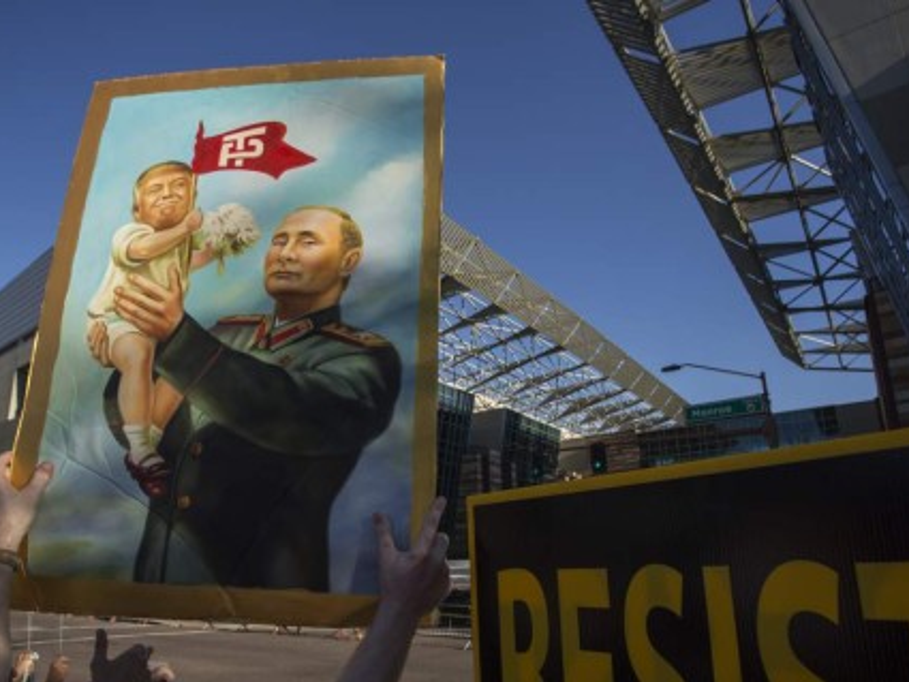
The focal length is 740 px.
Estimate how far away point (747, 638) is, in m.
0.838
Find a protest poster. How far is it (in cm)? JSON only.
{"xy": [238, 345], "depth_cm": 123.4}
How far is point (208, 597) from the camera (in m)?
1.141
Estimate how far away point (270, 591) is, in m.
1.128
